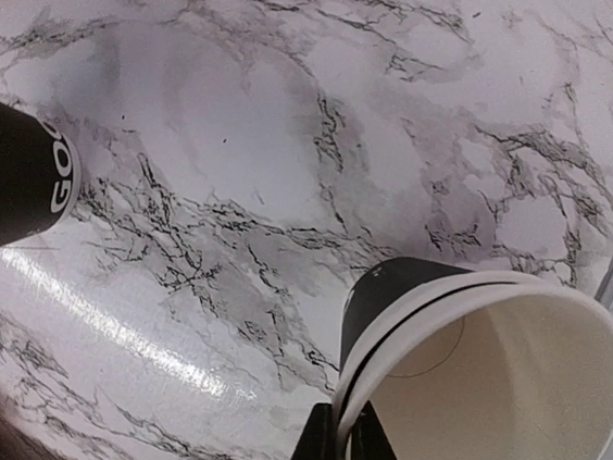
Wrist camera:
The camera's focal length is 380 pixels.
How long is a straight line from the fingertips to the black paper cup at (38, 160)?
Around 6.7 inches to the black paper cup at (38, 160).
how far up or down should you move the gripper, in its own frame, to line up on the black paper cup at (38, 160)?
The gripper's vertical error to the black paper cup at (38, 160), expressed in its own frame, is 2.2 inches up.
